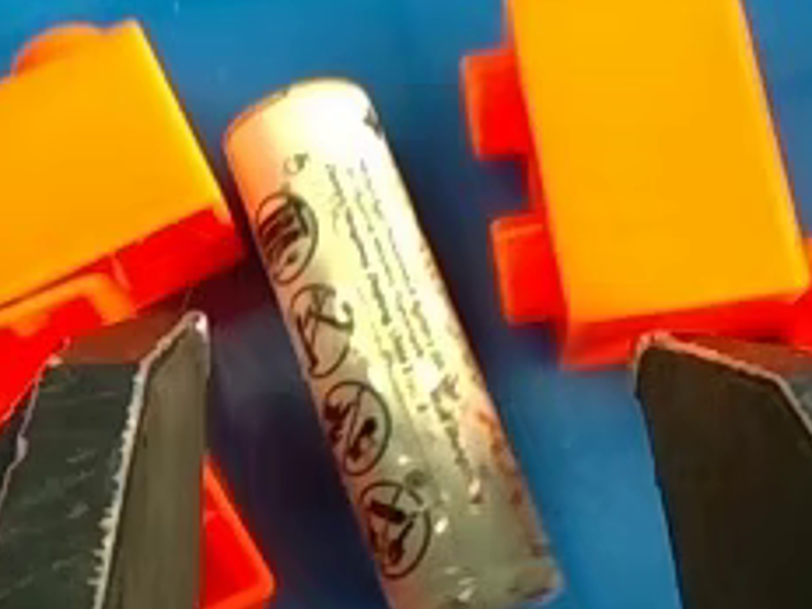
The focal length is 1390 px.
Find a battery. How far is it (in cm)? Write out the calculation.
Position in the image: (393, 362)
Edge pixels: (305, 386), (458, 328)
Span in pixels = √((458 - 305)² + (386 - 328)²) = 164 px
True span ≈ 1.3 cm
Depth = focal length · true span / span in pixels = 1390 · 1.3 / 164 = 11.0 cm
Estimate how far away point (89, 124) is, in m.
0.110
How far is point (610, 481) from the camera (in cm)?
11.5
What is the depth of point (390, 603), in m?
0.107
